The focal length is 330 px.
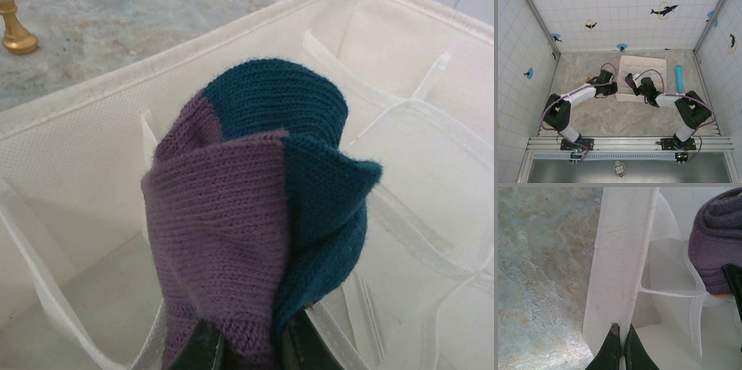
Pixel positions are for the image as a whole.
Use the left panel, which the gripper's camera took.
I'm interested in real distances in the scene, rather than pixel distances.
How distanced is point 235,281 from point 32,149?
10.6 cm

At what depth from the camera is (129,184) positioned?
0.183m

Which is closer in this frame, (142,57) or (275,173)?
(275,173)

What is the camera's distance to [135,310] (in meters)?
0.180

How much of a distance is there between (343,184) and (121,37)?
34.7cm

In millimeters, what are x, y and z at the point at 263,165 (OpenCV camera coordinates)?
(4, -4, 75)

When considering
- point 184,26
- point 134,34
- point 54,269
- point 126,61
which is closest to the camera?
point 54,269

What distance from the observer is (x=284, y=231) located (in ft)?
0.264

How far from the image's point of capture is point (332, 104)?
3.30 inches

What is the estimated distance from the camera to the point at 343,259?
0.297 feet

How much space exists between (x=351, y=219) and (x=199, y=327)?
1.85 inches

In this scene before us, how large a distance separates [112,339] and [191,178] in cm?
13.4

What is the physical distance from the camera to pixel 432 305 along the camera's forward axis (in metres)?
0.199

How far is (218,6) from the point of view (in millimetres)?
415

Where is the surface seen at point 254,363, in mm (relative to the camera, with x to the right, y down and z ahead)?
(2, 40, 72)

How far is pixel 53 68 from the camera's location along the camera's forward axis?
30.3cm
